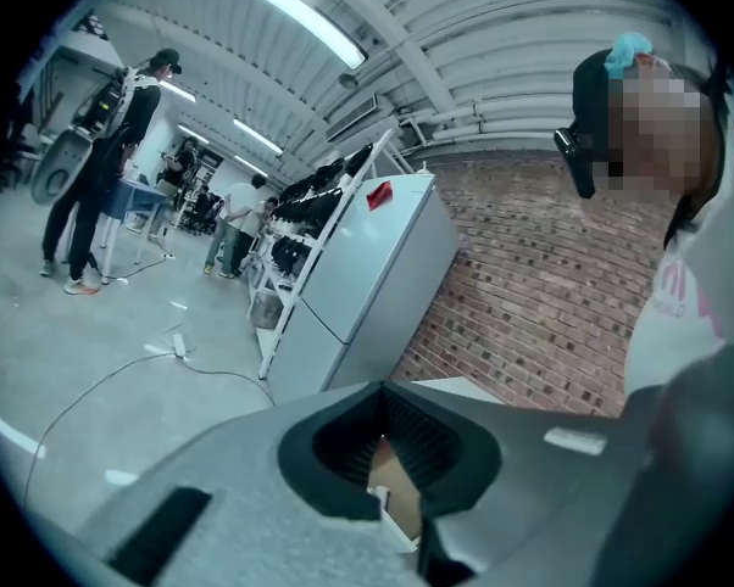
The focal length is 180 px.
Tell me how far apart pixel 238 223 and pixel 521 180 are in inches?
131.44

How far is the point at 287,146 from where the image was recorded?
10.715 feet

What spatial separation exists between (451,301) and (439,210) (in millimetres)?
568

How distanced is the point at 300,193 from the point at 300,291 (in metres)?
1.65

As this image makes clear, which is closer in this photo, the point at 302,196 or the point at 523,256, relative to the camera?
the point at 523,256

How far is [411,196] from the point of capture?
752 mm

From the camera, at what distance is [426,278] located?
97.4cm

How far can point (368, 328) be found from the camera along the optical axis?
0.82 meters

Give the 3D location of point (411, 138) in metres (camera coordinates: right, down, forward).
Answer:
(0.466, -1.698, 1.611)

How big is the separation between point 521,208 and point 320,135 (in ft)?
11.18

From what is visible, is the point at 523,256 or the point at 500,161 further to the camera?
the point at 500,161

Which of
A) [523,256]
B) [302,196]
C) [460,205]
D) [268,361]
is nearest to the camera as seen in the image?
[523,256]

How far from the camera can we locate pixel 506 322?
83.5 cm

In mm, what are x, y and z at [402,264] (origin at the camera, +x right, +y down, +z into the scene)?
(161, -129, 806)

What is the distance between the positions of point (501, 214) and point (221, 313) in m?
2.55

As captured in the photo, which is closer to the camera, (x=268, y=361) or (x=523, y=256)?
(x=523, y=256)

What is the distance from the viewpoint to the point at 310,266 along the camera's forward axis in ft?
3.66

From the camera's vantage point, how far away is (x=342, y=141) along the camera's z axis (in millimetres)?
2218

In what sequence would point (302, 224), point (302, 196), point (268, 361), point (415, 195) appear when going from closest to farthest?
1. point (415, 195)
2. point (268, 361)
3. point (302, 224)
4. point (302, 196)

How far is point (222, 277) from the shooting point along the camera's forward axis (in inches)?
95.44

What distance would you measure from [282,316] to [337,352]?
22.83 inches

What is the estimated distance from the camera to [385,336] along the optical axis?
934 mm

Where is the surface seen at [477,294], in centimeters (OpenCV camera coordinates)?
(66.0, 0.4, 99.6)
